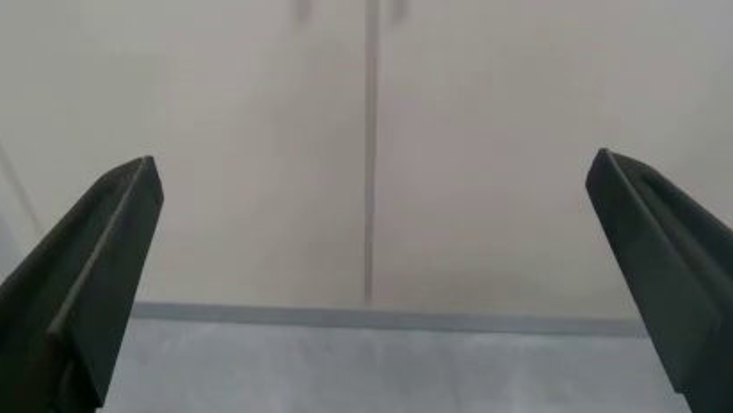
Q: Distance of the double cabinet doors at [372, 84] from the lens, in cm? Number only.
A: 51.7
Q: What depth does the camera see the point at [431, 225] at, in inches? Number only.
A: 25.0
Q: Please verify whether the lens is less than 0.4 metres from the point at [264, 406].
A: Nope
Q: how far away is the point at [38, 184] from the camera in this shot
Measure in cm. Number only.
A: 60.4
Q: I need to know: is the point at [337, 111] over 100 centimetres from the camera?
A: Nope
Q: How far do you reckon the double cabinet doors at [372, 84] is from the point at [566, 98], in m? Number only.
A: 0.175
